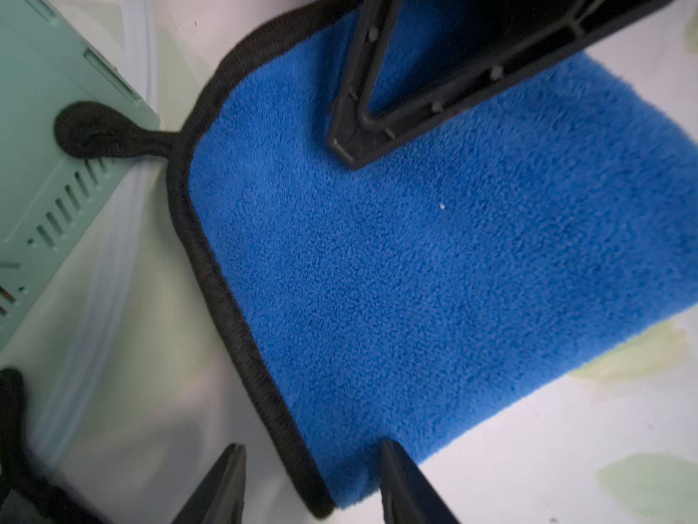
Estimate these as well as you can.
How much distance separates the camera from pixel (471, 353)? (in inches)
roughly 3.8in
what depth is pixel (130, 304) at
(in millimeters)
roughly 119mm
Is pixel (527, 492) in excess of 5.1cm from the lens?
yes
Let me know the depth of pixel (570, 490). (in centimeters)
roughly 12.1cm
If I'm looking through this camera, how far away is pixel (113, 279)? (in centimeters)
roughly 12.0cm
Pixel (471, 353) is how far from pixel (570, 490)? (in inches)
roughly 3.0in
